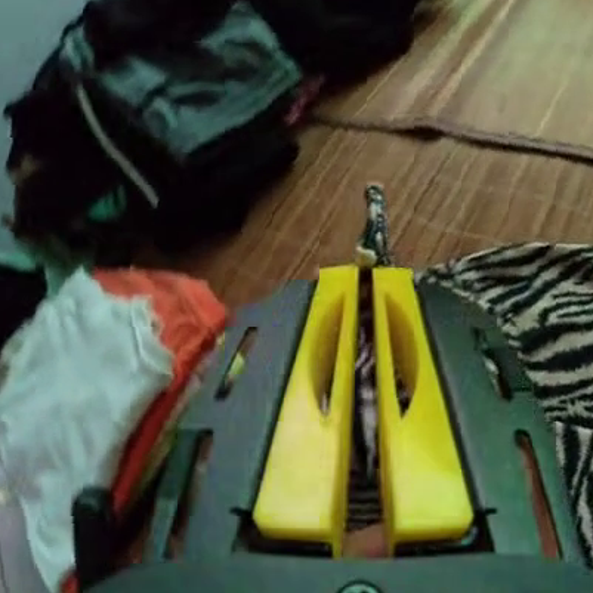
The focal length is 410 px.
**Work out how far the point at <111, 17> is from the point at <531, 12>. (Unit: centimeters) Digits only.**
74.0

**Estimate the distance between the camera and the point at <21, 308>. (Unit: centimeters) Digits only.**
70.3

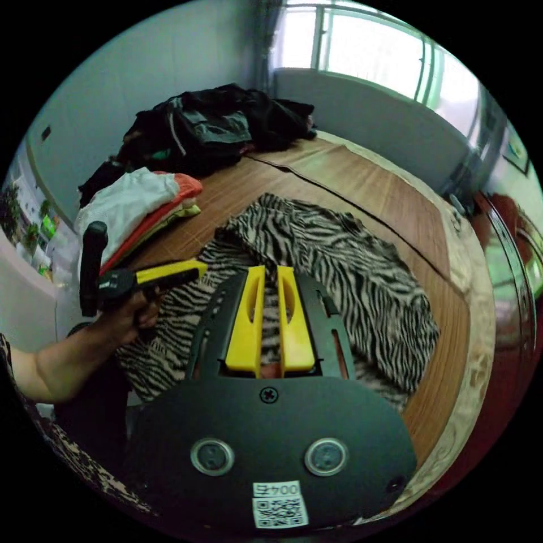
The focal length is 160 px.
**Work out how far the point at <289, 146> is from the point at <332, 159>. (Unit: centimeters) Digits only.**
23.2

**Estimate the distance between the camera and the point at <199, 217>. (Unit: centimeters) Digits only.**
40.3

